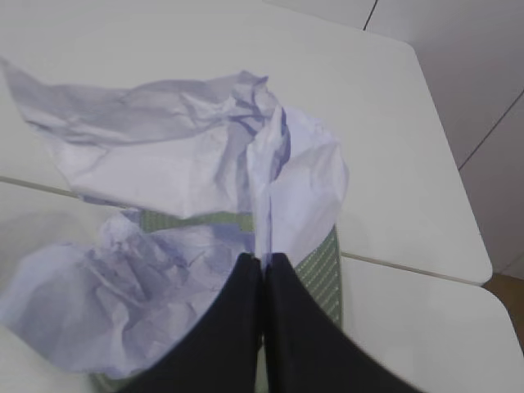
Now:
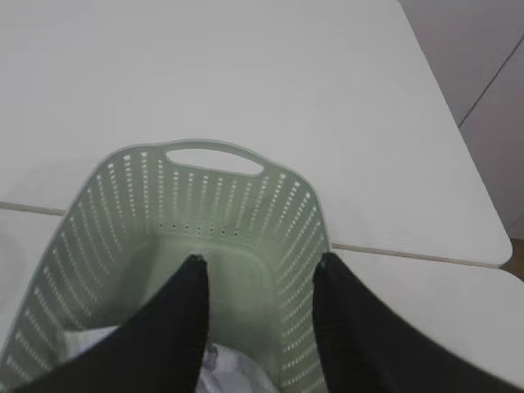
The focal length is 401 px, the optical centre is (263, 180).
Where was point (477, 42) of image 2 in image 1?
[480, 92]
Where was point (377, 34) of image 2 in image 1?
[388, 80]
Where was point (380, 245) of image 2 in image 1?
[379, 257]
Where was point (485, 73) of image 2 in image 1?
[487, 120]
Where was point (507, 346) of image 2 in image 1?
[480, 348]
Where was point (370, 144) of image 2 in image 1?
[376, 174]
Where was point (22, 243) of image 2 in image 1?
[93, 228]
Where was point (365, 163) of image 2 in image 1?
[371, 189]
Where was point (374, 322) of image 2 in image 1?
on the gripper
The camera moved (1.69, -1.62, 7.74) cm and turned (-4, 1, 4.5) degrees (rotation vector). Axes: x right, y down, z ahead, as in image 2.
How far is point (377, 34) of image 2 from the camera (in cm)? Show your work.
In image 1: (388, 80)
Lens distortion: small
Corrected for the turn = (388, 80) rotated by (4, -1, -4.5) degrees = (373, 41)
Shift in y = 41 - 34 = 7 px, too small to triangulate
Estimated depth ≈ 64.6 cm
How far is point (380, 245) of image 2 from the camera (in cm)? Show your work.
In image 1: (379, 257)
Lens distortion: small
Corrected for the turn = (379, 257) rotated by (4, -1, -4.5) degrees = (375, 219)
Shift in y = 219 - 245 = -26 px
Pixels from centre = 219 - 180 = 39 px
Depth = (focal length · move down - pixels from centre · move ahead) / shift = (401 · (-1.62) - 39 · 7.74) / (-26) = (-649.62 - 301.86) / (-26) = -951.48 / (-26) = 36.6 cm
